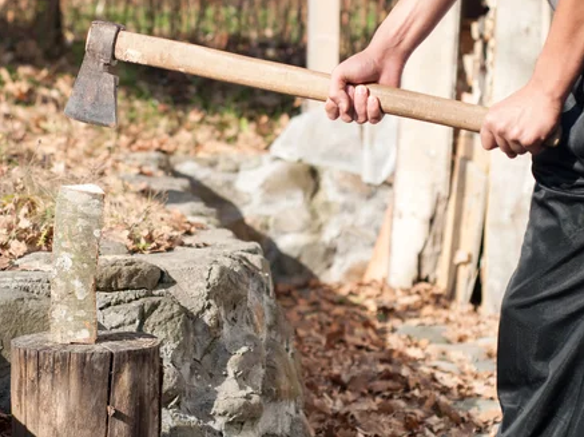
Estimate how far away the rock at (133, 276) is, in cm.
359.8
